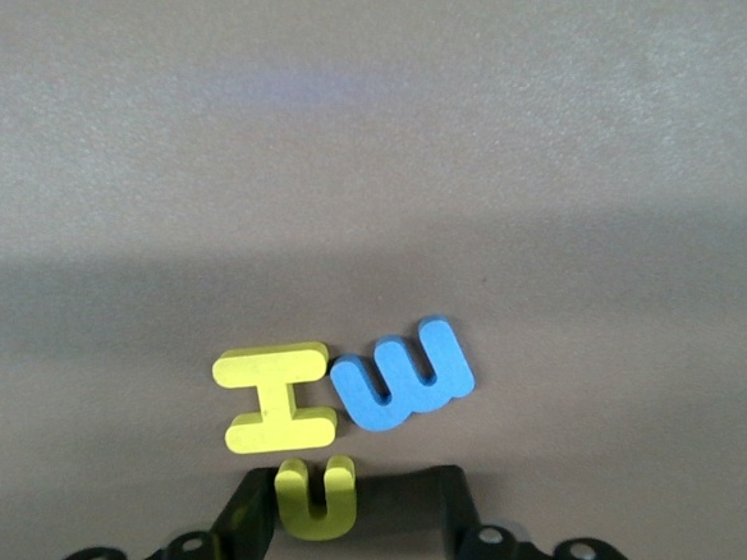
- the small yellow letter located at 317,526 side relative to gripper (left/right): left
